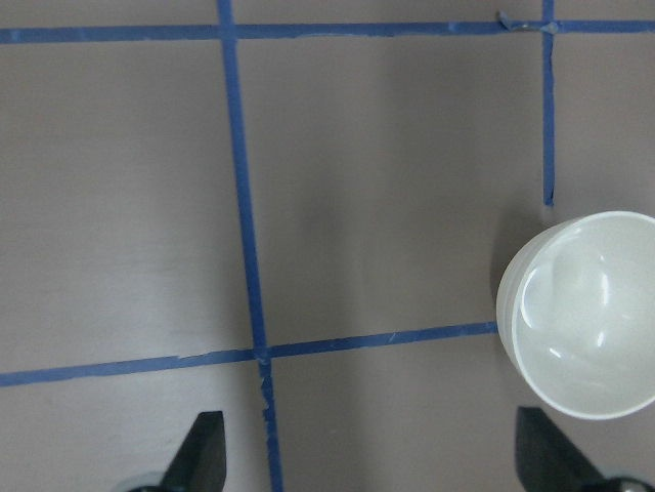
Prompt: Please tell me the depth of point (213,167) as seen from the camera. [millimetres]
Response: Depth: 345 mm.

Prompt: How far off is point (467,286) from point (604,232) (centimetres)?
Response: Just about 10.8 cm.

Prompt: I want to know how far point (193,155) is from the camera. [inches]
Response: Looks like 13.5 in.

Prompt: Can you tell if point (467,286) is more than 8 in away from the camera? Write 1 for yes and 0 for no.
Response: 1

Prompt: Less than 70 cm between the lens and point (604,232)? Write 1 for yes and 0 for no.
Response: 1

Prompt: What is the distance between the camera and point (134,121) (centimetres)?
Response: 33.4 cm or so.

